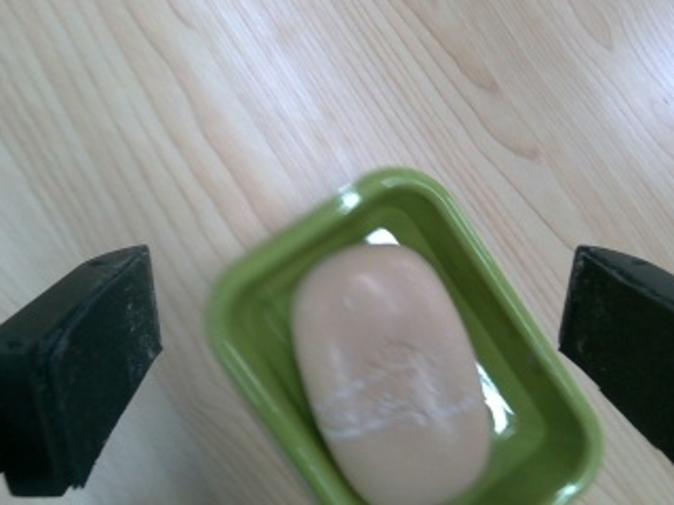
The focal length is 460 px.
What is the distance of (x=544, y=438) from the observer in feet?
0.574

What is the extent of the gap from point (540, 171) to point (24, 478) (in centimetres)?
19.8

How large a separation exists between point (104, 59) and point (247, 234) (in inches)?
3.46

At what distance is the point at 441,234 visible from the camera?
0.169 meters

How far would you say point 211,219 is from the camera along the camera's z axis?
0.178 m

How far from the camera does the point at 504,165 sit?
0.637 feet

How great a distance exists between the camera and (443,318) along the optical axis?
150 millimetres

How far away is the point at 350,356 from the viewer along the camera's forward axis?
0.476 ft

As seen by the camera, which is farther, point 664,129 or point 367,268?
point 664,129

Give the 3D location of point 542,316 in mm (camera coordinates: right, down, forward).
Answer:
(87, 27, 194)

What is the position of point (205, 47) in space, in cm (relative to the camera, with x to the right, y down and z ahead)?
(-5.2, -8.2, 18.1)

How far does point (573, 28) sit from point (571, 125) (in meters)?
0.043

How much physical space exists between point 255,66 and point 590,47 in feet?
0.478

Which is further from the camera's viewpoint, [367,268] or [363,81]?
[363,81]

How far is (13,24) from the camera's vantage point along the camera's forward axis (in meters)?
0.173

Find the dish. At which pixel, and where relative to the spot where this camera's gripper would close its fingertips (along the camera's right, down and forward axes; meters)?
[247, 306], offset (-0.039, 0.012, 0.046)

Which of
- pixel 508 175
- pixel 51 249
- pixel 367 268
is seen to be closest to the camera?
pixel 367 268

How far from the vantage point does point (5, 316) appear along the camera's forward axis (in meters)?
0.168
